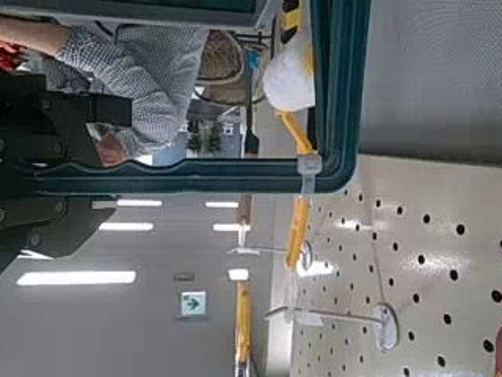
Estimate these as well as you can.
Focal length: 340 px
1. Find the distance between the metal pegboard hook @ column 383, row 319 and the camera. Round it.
Estimated at 27 cm.
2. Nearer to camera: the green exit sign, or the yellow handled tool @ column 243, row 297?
The yellow handled tool, I think.
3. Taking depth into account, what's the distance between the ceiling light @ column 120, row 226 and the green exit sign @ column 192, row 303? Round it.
I get 109 cm.
